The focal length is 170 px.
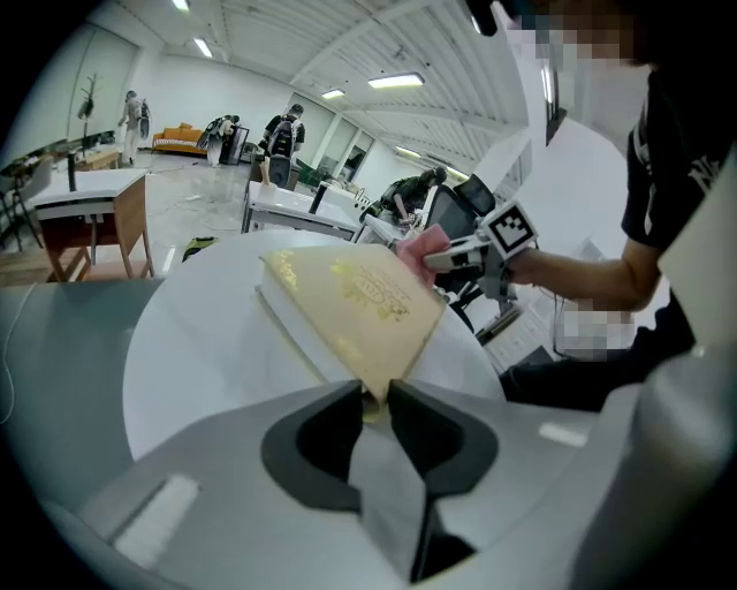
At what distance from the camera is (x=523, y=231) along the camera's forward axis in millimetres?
195

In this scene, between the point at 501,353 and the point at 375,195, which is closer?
the point at 501,353

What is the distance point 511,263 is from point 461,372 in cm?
19.0

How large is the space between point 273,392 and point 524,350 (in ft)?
7.773

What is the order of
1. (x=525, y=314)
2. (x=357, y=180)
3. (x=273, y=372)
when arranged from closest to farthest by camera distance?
(x=273, y=372)
(x=525, y=314)
(x=357, y=180)

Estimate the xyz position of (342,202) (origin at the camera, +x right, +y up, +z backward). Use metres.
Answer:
(-0.667, 1.895, -3.332)

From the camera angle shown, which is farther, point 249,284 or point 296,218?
point 296,218

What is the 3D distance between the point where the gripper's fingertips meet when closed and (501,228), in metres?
0.246

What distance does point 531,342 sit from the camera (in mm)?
1518

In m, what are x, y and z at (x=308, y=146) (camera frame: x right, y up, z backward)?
(-2.165, 4.762, -4.444)

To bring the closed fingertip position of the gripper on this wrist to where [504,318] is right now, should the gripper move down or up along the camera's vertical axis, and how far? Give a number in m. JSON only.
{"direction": "down", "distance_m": 0.238}

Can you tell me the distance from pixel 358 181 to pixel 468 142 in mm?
3847

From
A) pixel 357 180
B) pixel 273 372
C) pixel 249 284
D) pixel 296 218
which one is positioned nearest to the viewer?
pixel 273 372

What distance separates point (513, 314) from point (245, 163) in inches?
275.34

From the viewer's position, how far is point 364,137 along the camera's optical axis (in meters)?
4.798

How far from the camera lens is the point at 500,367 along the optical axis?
68.59 inches

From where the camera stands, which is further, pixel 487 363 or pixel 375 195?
pixel 375 195

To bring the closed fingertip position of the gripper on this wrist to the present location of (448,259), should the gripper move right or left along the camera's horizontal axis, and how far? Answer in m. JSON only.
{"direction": "right", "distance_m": 0.118}

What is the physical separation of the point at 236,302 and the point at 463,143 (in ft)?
15.212

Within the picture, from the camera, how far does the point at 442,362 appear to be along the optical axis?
0.246 metres

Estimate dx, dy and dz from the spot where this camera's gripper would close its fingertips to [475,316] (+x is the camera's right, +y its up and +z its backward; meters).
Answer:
(0.835, -0.140, -1.229)

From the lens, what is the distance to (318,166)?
5054 mm

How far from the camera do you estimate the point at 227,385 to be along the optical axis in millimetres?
89

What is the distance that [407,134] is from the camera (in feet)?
12.817

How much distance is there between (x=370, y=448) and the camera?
0.345 ft

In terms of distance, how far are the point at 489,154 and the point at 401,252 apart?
2215 millimetres

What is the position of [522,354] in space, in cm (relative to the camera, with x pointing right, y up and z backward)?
(168.7, -70.0, -157.7)
